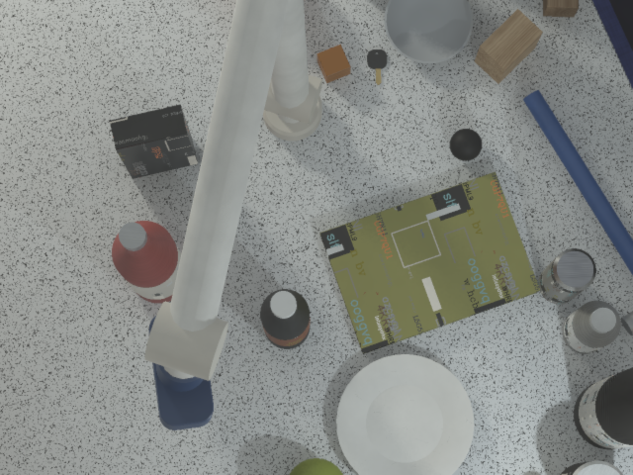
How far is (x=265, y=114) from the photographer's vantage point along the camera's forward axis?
6.566 ft

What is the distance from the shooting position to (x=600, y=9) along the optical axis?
9.103 ft

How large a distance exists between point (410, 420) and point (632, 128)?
48.8cm

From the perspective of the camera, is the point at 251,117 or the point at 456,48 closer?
the point at 251,117

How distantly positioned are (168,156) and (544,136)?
499 mm

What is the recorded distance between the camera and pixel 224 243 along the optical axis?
144.1cm

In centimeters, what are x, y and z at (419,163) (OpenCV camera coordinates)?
(13.7, -9.8, 202.5)

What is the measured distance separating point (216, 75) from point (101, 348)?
1.291 feet

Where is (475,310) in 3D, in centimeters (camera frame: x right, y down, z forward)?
(20.5, 9.4, 197.6)

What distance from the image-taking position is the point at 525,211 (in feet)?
6.61

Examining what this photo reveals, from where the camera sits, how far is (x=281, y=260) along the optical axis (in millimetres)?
2003

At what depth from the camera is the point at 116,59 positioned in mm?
2049

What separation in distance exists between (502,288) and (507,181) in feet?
0.48

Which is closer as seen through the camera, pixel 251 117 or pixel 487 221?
pixel 251 117

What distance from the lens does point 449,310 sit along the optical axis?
197.6cm

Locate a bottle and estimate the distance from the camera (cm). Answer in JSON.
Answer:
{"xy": [591, 327], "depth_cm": 186.3}

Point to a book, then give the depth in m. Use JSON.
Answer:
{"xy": [429, 262], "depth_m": 1.987}

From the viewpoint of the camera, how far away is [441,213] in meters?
2.00
